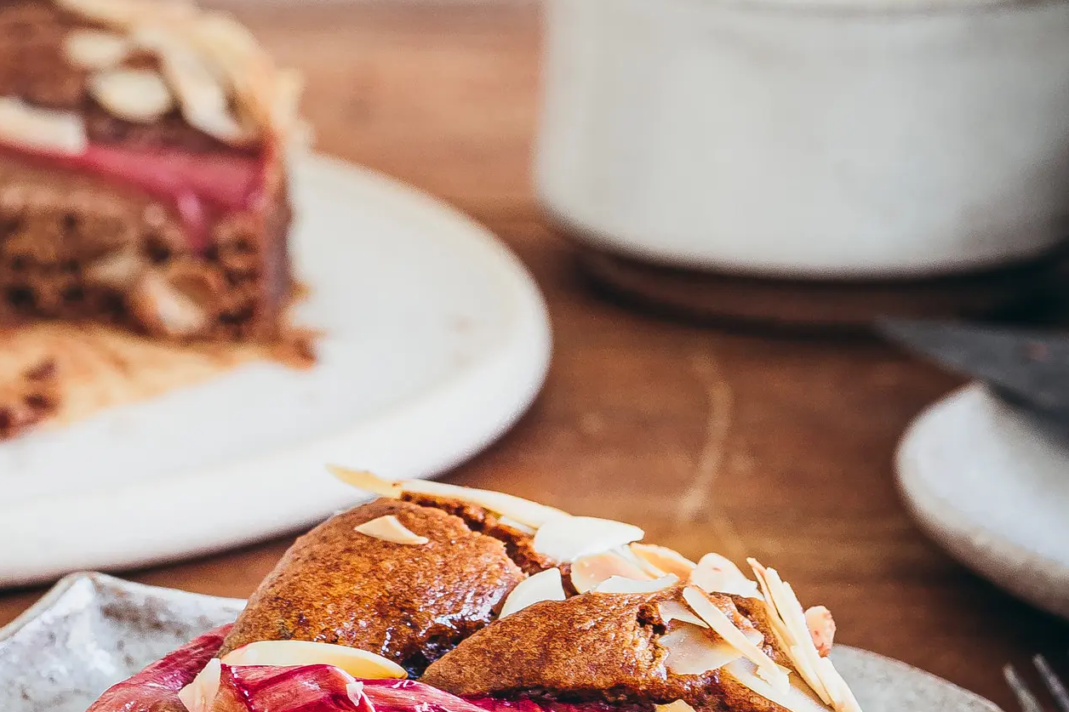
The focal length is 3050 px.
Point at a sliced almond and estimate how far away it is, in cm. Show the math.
Position in the image: (449, 494)
Endpoints: (329, 472), (560, 514)
Size in pixels = sqrt((560 - 329)^2 + (514 - 472)^2) = 235 px
Actual size: about 2.7 cm
Depth = focal length * actual size / size in pixels = 3050 * 2.7 / 235 = 35.0 cm
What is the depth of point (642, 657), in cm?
32.0
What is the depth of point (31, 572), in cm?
42.8
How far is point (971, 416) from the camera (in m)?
0.44
